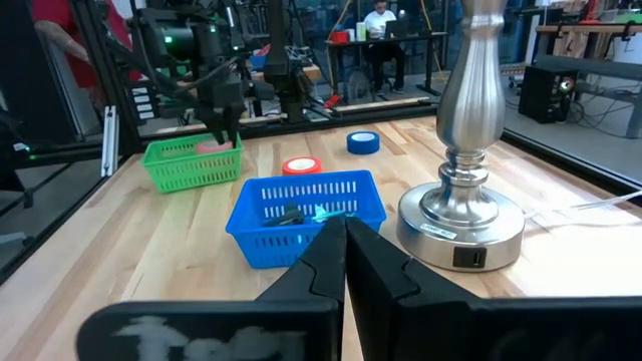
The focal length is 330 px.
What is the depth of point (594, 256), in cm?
31.8
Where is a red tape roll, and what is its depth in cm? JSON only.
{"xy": [304, 164], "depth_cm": 52.3}
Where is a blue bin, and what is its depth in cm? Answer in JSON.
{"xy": [342, 191], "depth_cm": 40.7}
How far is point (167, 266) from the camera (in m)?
0.357
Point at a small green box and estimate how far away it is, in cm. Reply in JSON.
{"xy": [182, 169], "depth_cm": 50.3}
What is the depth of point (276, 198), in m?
0.410
